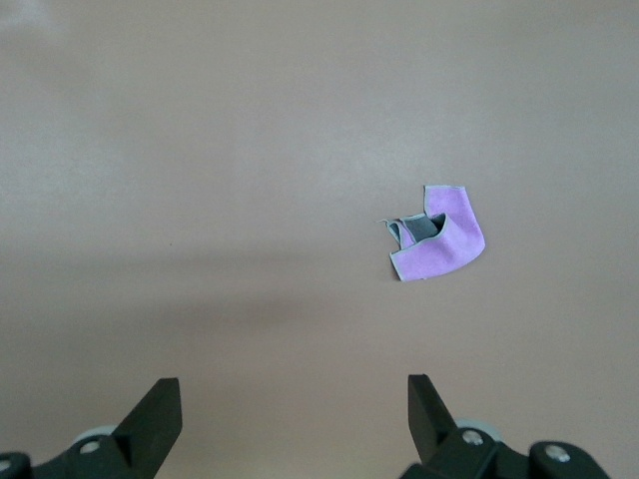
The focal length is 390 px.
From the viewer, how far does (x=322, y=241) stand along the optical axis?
63.5 centimetres

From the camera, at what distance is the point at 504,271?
2.093ft

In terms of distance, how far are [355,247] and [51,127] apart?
0.530 m

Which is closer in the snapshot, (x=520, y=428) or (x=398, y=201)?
(x=398, y=201)

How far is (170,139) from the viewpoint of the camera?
2.027 feet

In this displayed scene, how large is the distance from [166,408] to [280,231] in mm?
504

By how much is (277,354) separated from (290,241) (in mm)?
195

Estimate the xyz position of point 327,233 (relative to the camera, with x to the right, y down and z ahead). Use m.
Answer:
(0.010, -0.013, 0.634)

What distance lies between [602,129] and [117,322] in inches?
33.82

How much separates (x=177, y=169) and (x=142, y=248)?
145 mm

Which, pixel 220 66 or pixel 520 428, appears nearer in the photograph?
pixel 220 66

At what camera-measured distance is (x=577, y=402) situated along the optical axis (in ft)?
2.178

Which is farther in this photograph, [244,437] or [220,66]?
[244,437]

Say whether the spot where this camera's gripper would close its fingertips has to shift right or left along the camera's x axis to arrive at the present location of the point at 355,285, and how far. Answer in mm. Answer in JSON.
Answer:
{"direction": "right", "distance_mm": 67}

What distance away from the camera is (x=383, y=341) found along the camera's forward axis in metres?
0.654

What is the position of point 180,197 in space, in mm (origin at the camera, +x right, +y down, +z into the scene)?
(-231, -72, 628)

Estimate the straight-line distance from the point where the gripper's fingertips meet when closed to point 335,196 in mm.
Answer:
483

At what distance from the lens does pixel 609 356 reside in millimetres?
654

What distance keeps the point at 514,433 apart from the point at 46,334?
0.830 meters

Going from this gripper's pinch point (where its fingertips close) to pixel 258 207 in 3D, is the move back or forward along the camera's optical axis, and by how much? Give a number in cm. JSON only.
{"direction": "forward", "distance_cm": 46.5}

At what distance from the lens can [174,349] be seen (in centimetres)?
65.9

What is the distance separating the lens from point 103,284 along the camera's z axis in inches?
25.45

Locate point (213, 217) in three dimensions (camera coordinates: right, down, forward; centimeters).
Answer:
(-17.8, -3.9, 63.2)

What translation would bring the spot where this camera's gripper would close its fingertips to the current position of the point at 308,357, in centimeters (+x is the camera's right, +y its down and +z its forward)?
(-1.3, 13.9, 49.4)

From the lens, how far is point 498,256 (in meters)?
0.635
